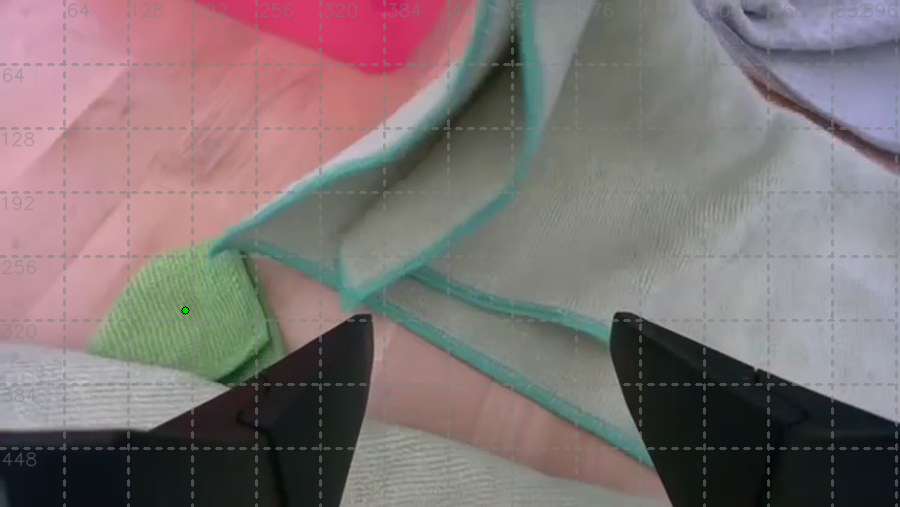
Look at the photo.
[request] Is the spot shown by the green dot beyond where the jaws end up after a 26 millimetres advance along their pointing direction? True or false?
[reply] True.
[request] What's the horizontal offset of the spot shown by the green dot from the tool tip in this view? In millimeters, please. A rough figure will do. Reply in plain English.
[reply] 115 millimetres left, approximately.
